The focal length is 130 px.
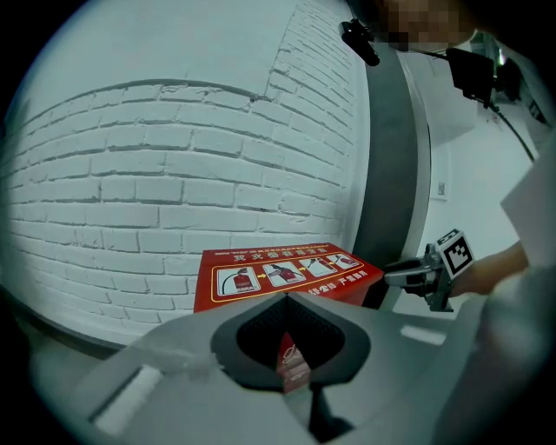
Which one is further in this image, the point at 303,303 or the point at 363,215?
the point at 363,215

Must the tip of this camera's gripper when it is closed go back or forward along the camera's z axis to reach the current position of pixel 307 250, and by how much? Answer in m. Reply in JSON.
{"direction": "forward", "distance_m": 0.208}

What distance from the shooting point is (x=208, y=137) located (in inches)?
9.94

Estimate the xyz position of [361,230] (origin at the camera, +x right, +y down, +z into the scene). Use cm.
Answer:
(32.9, 2.7, 48.0)

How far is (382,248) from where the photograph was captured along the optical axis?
40.1cm

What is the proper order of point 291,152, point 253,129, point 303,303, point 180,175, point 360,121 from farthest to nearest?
point 360,121 → point 291,152 → point 253,129 → point 180,175 → point 303,303

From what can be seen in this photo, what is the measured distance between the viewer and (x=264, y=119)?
293mm

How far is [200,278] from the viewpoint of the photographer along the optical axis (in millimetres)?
162

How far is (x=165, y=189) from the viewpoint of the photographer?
0.782ft

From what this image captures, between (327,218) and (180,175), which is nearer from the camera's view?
(180,175)

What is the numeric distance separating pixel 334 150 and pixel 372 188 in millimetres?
206

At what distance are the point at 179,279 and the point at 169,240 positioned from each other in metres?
0.11

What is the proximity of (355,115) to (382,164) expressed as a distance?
0.25 metres

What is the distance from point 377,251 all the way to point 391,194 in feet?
0.70

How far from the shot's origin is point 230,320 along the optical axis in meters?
0.06

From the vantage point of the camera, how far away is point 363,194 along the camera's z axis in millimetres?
469

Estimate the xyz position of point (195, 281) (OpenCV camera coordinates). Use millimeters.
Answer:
(-233, 157, 306)

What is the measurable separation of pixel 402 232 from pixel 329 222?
10.16 inches

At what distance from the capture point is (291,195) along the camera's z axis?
1.236 feet

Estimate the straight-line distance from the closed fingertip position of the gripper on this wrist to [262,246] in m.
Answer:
0.27

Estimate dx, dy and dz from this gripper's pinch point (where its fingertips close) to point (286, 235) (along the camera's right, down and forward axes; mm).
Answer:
(11, -19, 289)

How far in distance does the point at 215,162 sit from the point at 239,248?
0.23 metres

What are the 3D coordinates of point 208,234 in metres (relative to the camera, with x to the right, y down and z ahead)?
(-0.178, 0.026, 0.303)

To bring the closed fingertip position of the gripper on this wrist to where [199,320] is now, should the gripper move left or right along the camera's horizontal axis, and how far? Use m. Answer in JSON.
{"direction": "left", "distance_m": 0.055}

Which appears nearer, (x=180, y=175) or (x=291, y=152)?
(x=180, y=175)

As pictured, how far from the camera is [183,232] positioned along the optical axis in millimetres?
276

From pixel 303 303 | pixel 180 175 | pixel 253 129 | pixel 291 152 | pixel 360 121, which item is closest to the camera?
pixel 303 303
